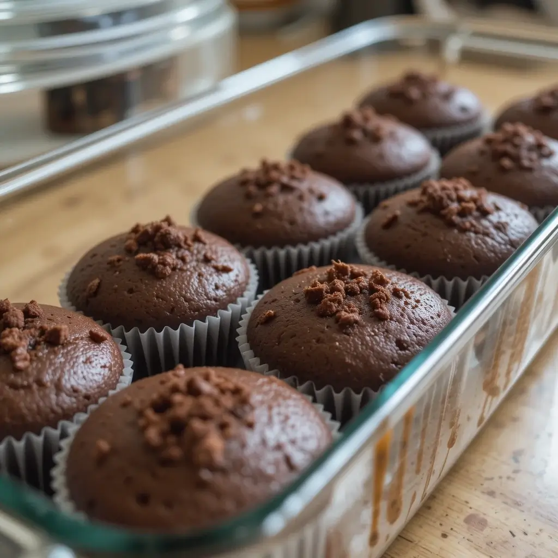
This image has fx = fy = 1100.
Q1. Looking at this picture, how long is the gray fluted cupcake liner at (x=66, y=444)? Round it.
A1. 7 centimeters

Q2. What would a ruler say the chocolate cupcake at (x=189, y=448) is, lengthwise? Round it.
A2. 7 centimeters

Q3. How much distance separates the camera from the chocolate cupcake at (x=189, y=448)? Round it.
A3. 25 centimeters

